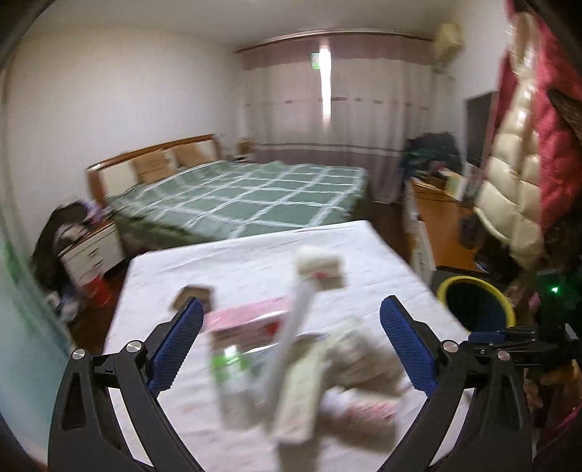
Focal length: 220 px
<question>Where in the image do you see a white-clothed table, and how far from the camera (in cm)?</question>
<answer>column 251, row 264, 50 cm</answer>
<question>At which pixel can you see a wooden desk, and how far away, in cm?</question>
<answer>column 443, row 217, 113 cm</answer>
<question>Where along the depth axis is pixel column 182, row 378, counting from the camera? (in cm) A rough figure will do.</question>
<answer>25 cm</answer>
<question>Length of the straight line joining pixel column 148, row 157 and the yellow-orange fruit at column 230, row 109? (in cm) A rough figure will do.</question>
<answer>I don't see the yellow-orange fruit anywhere in the frame.</answer>
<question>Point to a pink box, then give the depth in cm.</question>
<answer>column 251, row 321, 29 cm</answer>
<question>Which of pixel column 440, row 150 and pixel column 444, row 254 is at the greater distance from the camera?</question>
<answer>pixel column 440, row 150</answer>
